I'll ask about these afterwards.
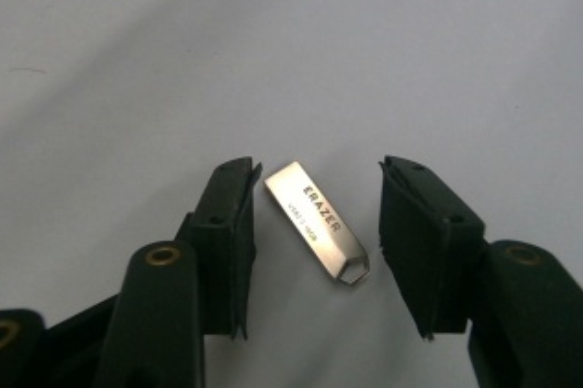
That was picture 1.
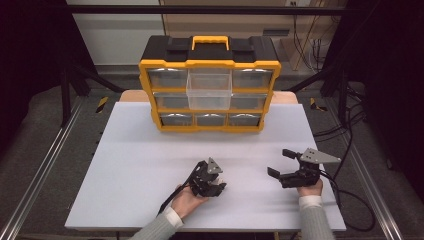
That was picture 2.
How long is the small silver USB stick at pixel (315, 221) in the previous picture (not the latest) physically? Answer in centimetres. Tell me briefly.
Around 3.7 cm long.
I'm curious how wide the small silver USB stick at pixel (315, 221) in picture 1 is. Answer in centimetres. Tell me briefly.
I'd estimate 1.1 cm.
